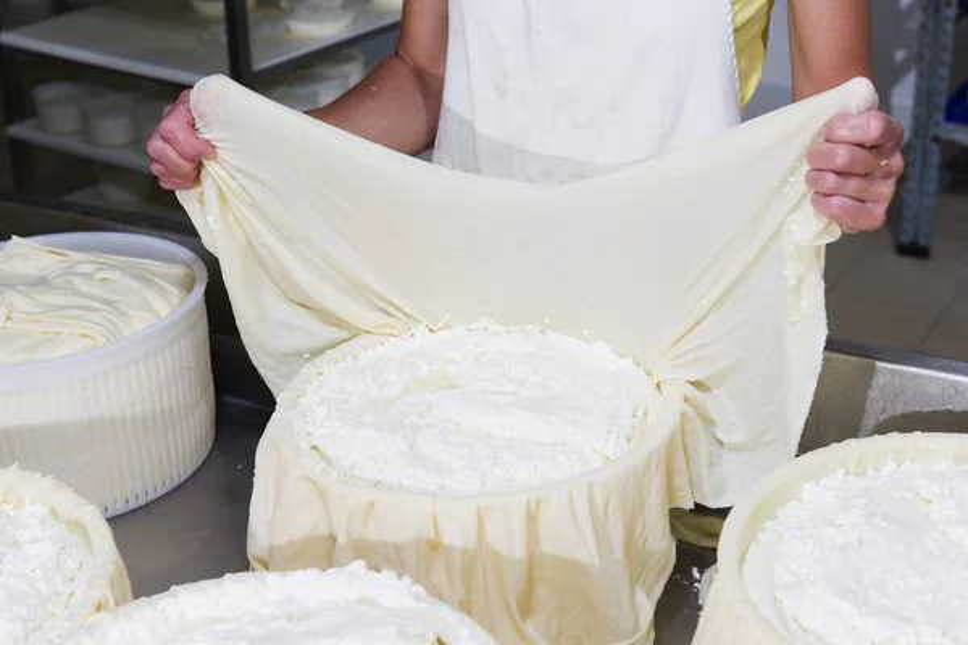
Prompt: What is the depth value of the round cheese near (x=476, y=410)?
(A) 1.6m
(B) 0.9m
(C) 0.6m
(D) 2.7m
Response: (A)

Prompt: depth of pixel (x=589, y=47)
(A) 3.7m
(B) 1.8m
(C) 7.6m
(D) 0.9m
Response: (B)

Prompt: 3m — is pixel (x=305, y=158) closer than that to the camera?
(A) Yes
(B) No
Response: (A)

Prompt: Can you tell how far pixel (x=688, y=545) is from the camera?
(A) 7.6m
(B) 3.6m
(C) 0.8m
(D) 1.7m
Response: (D)

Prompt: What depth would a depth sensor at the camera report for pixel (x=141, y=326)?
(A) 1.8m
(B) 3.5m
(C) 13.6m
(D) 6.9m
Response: (A)

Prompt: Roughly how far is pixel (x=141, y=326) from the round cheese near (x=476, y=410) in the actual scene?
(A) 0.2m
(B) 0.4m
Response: (B)

